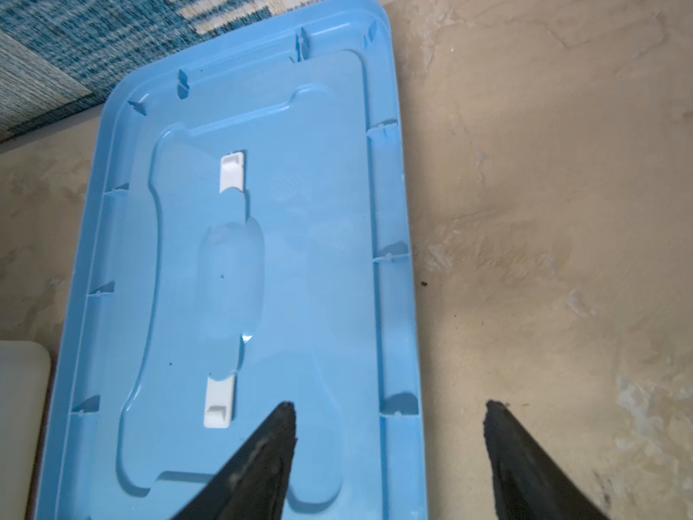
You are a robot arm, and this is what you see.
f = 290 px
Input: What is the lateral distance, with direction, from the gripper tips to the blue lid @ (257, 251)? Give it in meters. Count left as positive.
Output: 0.083
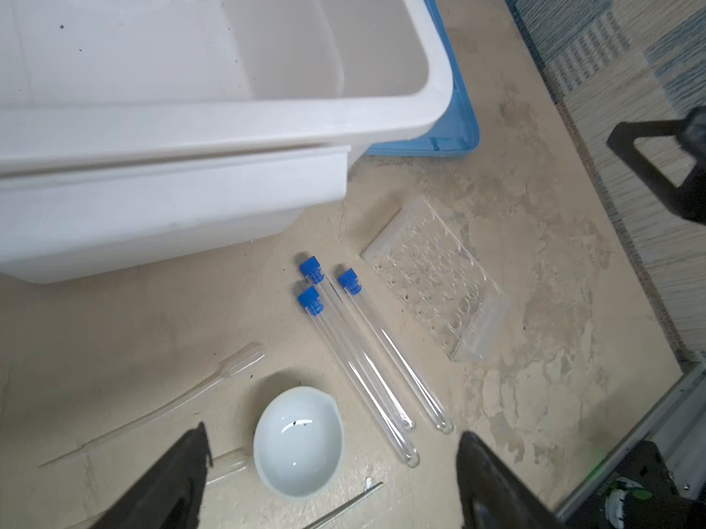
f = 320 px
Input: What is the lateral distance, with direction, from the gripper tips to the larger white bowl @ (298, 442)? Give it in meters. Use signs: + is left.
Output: 0.022
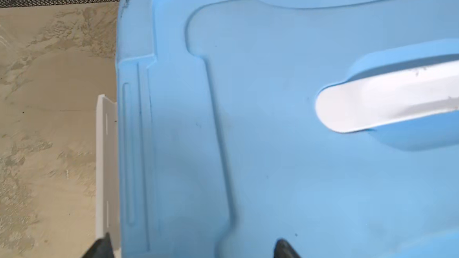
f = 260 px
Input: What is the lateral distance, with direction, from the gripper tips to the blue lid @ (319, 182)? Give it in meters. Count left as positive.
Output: -0.064
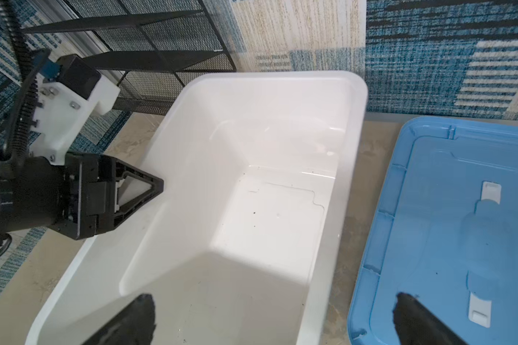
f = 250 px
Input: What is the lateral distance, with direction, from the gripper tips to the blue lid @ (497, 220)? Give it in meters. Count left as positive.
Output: -0.273
